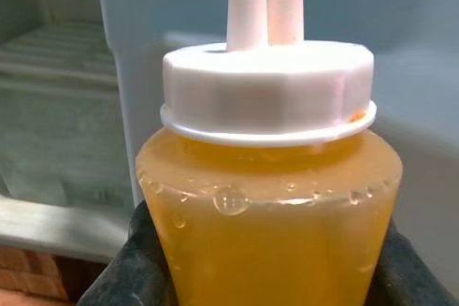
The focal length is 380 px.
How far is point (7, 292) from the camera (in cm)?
71.9
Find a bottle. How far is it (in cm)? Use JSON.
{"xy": [270, 250], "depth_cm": 5.8}
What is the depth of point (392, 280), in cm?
6.2
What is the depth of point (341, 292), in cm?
6.4
